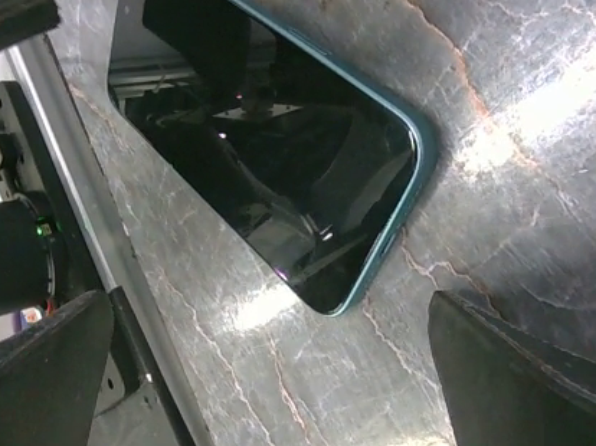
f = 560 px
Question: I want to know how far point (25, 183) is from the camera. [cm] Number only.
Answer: 32.5

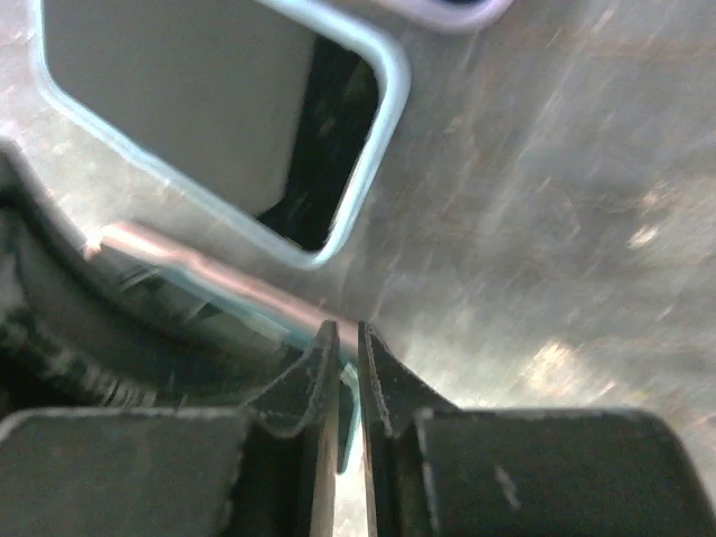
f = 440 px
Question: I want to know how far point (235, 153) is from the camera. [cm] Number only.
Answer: 15.0

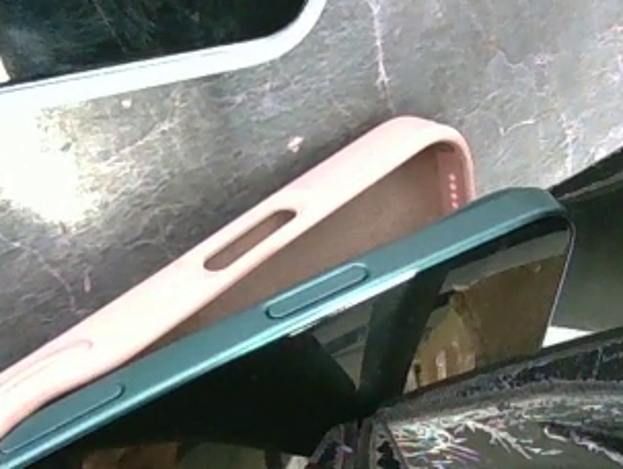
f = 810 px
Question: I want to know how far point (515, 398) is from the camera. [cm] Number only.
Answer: 12.8

